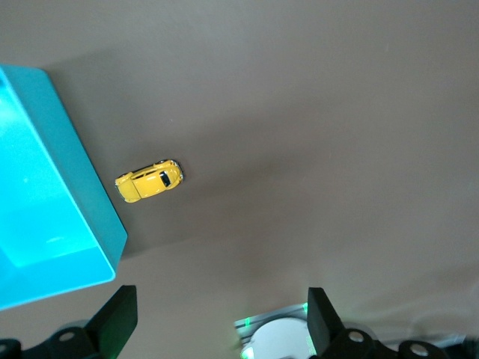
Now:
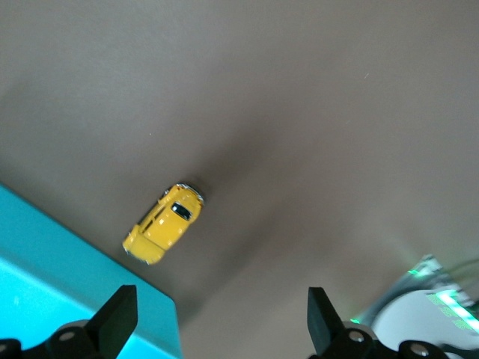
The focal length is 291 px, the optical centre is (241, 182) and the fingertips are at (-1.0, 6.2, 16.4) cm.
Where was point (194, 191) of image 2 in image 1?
[180, 170]
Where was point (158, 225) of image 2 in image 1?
[145, 180]
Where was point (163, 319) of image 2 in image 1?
[116, 245]
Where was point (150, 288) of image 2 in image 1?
[116, 218]
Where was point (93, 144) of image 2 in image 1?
[132, 108]
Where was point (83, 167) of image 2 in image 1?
[117, 118]
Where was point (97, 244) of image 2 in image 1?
[98, 171]
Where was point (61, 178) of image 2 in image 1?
[100, 117]
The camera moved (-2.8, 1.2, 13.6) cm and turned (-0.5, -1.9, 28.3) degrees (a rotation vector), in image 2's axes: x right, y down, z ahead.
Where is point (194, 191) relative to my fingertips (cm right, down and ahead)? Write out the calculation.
In image 1: (180, 170)
Lens distortion: small
Without the rotation = (180, 170) rotated by (0.5, 1.9, -28.3) degrees = (191, 195)
Parallax in y = 195 - 191 = 4 px, too small to triangulate
Depth ≈ 34.8 cm
Right of the camera = (x - centre x) · depth / focal length = (194 - 241) · 34.8 / 291 = -5.6 cm
Down from the camera = (y - centre y) · depth / focal length = (191 - 182) · 34.8 / 291 = 1.1 cm
From the fingertips = (right, down, depth) - fingertips = (-5.6, 1.1, 34.8) - (-1.0, 6.2, 16.4) = (-4.6, -5.1, 18.4) cm
If I closed now, would that point be between the fingertips? no
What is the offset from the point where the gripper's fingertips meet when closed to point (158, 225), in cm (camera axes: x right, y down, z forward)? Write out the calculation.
In image 1: (145, 180)
Lens distortion: small
Without the rotation = (145, 180) rotated by (0.5, 1.9, -28.3) degrees = (165, 221)
Parallax in x = 165 - 158 = 7 px, too small to triangulate
Depth ≈ 32.3 cm
Right of the camera = (x - centre x) · depth / focal length = (158 - 241) · 32.3 / 291 = -9.2 cm
Down from the camera = (y - centre y) · depth / focal length = (225 - 182) · 32.3 / 291 = 4.8 cm
From the fingertips = (right, down, depth) - fingertips = (-9.2, 4.8, 32.3) - (-1.0, 6.2, 16.4) = (-8.2, -1.4, 15.9) cm
If I closed now, would that point be between the fingertips? no
